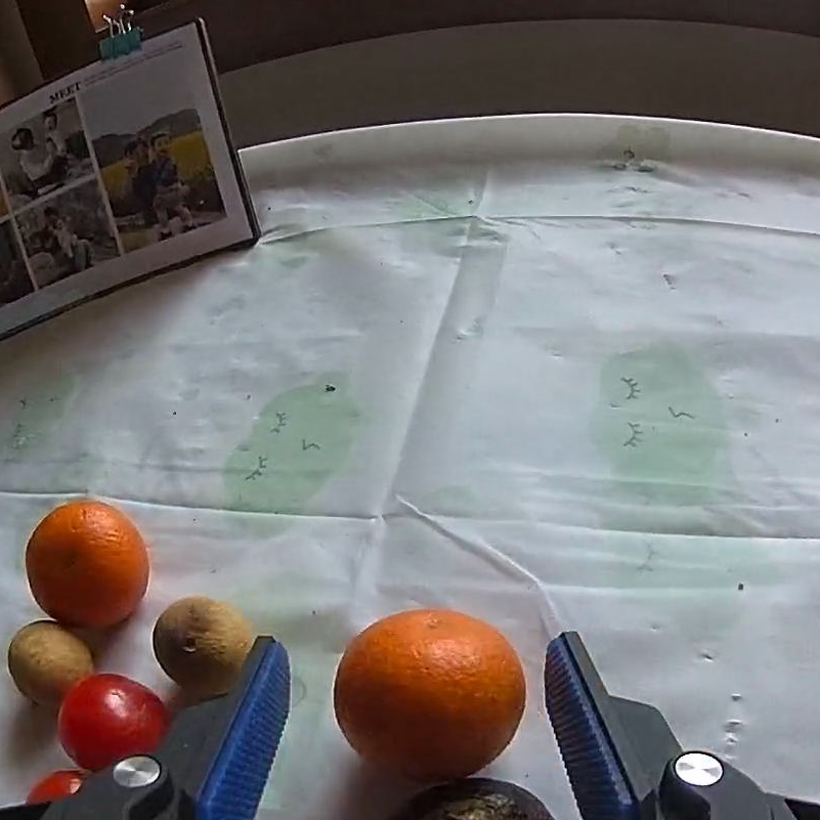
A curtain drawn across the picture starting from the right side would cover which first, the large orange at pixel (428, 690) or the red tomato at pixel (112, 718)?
the large orange
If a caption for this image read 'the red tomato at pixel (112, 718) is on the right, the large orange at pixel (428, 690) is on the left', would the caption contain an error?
yes
